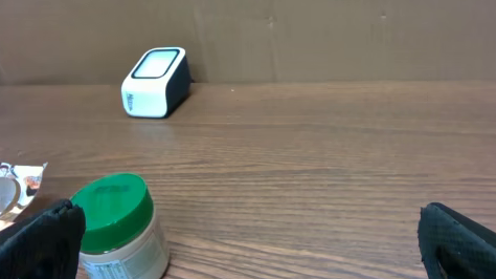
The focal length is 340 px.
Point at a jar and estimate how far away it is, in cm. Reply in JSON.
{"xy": [119, 226], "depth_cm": 25.3}
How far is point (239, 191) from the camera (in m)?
0.389
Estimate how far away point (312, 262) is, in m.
0.293
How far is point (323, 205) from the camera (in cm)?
35.3
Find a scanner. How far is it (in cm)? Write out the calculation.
Pixel: (154, 81)
Endpoints: (122, 82), (190, 82)
Size in pixels = 190 − 122 = 68 px
True size ≈ 12.0 cm
Depth = focal length × true size ÷ size in pixels = 340 × 12.0 ÷ 68 = 60.0 cm
